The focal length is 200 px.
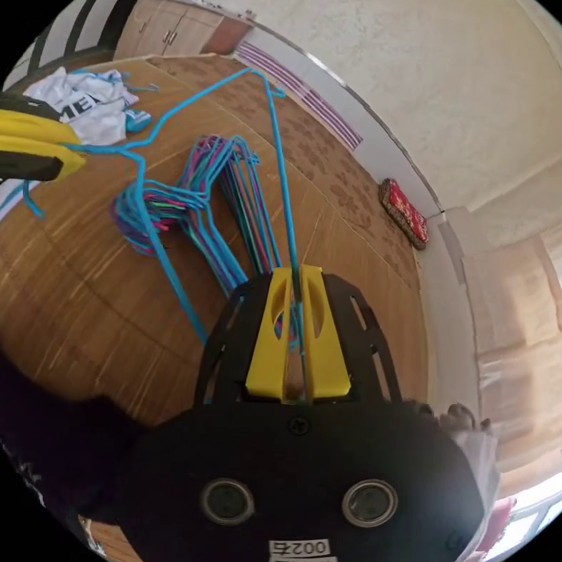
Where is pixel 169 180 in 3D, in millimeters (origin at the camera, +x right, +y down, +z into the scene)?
(-272, -234, 403)

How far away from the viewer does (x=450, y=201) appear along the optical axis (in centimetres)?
145.0

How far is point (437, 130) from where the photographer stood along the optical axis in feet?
3.43

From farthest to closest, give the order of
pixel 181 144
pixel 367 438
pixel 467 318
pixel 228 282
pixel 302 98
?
pixel 302 98, pixel 467 318, pixel 181 144, pixel 228 282, pixel 367 438

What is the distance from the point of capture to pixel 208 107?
589 mm

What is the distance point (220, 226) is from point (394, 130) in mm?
1764

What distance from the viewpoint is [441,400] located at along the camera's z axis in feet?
2.58

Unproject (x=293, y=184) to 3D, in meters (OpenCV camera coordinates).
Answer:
(0.045, -0.371, 0.715)

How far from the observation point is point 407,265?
1.19 meters

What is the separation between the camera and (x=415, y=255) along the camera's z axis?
4.614 ft

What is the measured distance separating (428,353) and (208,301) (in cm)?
121.8

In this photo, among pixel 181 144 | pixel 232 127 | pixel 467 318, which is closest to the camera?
pixel 181 144

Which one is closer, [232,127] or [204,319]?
[204,319]

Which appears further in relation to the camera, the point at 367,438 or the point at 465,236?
the point at 465,236

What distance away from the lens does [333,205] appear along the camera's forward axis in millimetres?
855

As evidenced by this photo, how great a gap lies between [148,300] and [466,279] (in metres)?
1.74

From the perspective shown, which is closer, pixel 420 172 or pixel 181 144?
pixel 181 144

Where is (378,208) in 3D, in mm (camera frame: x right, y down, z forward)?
(698, -525, 1274)

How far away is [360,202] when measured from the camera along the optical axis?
109.2 cm

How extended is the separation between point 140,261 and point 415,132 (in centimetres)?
202.4

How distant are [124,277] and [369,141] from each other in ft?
6.32

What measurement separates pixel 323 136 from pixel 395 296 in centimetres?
123.8

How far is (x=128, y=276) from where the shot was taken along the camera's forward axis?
0.30m
